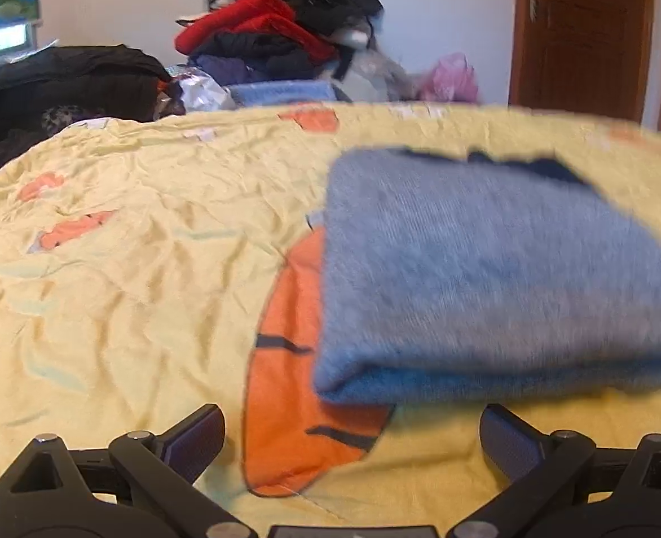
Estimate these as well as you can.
Q: The surface at column 396, row 169 — depth? I need it in cm.
A: 25.5
Q: Where along the depth axis is the surface at column 559, row 224, counting from the camera? I need it in cm.
A: 21.6
Q: With the surface at column 659, row 460 as zero, what's the depth of the surface at column 465, row 379? I need it in cm.
A: 8.4
Q: Please report the distance between the lens and the surface at column 639, row 12. I need it in cm.
A: 164.3
